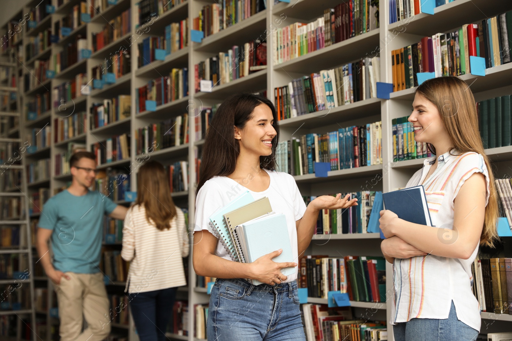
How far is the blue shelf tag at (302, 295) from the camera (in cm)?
282.2
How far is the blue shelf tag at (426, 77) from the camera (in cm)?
224.6
